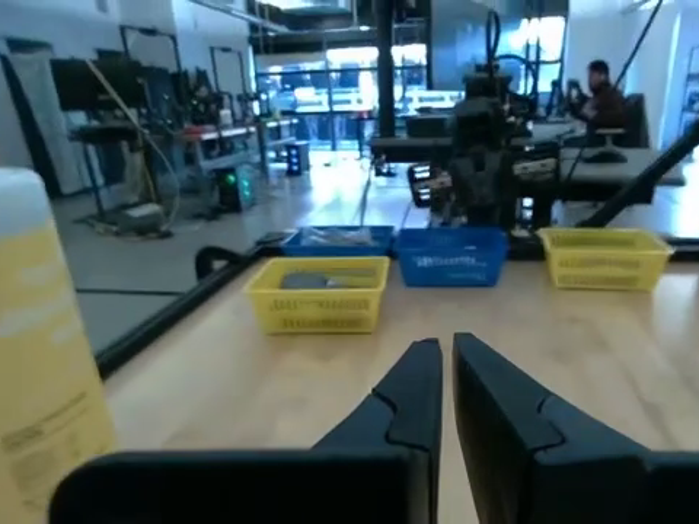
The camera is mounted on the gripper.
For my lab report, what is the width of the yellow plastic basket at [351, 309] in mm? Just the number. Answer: 144
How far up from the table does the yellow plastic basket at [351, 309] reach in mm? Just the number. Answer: 55
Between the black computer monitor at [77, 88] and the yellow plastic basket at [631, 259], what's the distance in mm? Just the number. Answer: 3987
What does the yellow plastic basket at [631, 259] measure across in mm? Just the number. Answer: 145
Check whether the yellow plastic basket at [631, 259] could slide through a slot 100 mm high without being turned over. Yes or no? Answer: Yes
